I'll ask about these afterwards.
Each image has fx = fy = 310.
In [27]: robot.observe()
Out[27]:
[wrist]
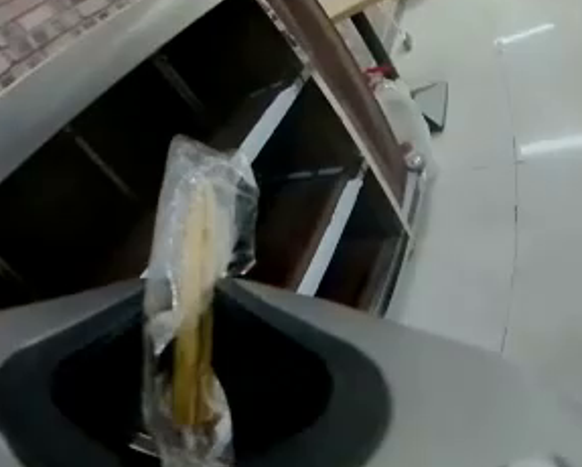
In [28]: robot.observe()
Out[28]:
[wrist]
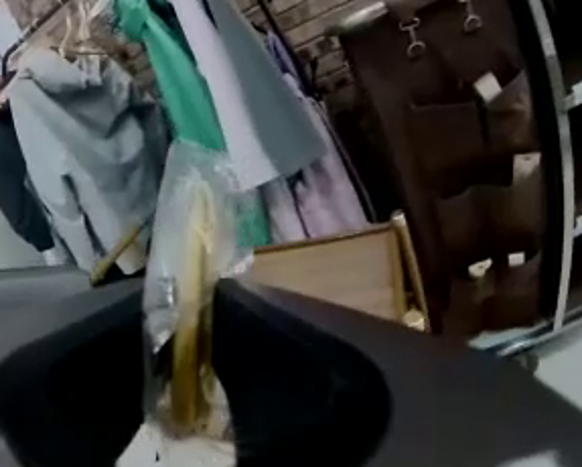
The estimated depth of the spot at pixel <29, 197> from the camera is 78 cm.
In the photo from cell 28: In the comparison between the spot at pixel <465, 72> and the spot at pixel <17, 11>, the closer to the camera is the spot at pixel <465, 72>.
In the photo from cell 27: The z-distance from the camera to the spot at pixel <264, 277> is 76 cm.
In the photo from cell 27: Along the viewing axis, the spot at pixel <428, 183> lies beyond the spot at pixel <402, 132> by 18 cm.
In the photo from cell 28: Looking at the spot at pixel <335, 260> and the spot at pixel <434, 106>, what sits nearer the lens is the spot at pixel <434, 106>.
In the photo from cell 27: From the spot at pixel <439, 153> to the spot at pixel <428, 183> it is 19 cm.
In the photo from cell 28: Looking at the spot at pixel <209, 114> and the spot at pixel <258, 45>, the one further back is the spot at pixel <209, 114>.
